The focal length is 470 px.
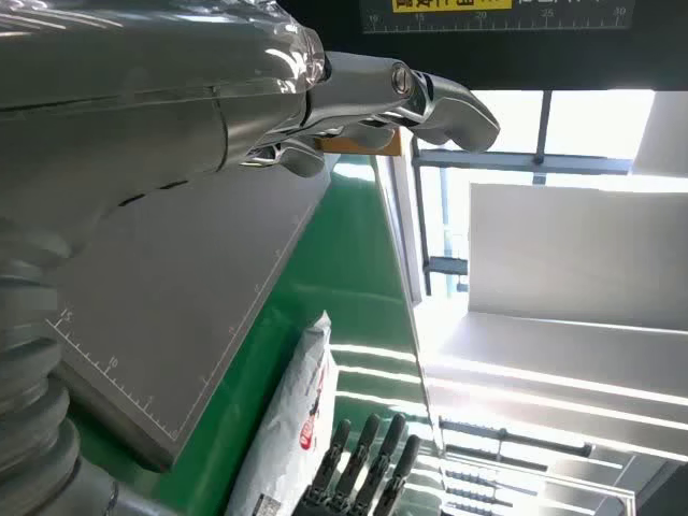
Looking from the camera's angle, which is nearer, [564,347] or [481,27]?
[481,27]

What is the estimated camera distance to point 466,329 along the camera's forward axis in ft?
12.682

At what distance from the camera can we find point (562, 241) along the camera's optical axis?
3.087 metres

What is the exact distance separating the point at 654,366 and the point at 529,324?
0.932 m

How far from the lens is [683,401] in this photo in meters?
3.135

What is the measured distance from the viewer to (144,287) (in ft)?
0.930

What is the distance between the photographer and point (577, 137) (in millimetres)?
2742

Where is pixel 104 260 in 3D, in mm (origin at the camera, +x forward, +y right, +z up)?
(256, -128, -1)

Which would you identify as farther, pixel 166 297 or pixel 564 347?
pixel 564 347

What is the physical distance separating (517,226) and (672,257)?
1.000 metres

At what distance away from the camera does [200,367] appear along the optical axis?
0.336 metres

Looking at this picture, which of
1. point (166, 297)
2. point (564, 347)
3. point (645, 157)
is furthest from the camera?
point (564, 347)

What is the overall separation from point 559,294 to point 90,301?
11.836 feet

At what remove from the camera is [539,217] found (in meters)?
3.046

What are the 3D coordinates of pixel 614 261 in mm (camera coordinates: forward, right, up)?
(3042, 1851, -26)

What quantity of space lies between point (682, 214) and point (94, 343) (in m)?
3.274

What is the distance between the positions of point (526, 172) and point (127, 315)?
9.867ft

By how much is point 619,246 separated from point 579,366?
1.030 m

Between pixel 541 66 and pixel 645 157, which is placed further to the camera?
pixel 645 157

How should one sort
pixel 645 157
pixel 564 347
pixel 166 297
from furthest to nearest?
pixel 564 347 > pixel 645 157 > pixel 166 297

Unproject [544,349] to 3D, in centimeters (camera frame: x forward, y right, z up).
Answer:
(357.9, 159.3, -73.0)

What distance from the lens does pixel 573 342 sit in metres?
3.534

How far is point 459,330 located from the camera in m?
3.878
